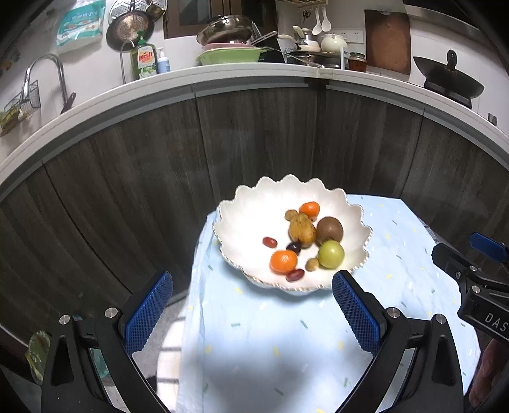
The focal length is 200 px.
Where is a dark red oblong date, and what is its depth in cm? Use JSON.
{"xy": [295, 274], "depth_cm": 30.1}
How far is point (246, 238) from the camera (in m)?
0.38
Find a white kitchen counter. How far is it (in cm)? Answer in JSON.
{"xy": [254, 71], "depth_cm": 40.1}
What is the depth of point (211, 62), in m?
0.62
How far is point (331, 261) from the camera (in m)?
0.30
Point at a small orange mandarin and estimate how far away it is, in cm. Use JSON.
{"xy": [283, 261], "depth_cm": 30.0}
